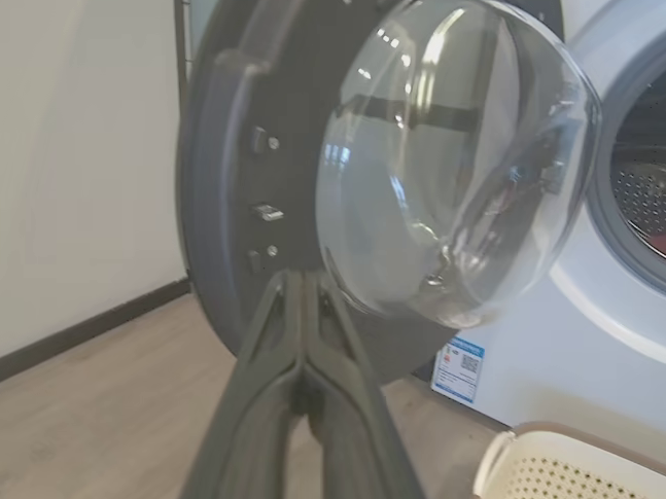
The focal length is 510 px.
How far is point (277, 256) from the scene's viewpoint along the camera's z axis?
354mm

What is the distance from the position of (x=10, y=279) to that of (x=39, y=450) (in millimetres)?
291

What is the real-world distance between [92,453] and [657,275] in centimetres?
82.7

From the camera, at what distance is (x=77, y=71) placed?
82.2 cm

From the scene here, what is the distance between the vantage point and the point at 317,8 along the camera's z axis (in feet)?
1.030

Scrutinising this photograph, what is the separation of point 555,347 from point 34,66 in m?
0.895

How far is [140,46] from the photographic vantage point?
2.917 feet

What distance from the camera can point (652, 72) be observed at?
1.769 ft

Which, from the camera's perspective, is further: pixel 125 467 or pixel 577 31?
pixel 125 467

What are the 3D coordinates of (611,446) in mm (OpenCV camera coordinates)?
(332, 235, 613)

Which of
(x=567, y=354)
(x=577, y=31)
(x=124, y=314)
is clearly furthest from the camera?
(x=124, y=314)

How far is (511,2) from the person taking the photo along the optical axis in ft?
1.368

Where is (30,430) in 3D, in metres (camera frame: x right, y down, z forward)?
(-0.491, 0.296, 0.809)

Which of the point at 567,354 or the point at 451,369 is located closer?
the point at 567,354

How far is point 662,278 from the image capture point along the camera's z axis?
0.614m

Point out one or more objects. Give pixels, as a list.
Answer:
- door (373, 157)

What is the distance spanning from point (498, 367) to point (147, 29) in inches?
32.93

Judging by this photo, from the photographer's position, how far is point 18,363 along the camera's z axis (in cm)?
91.5
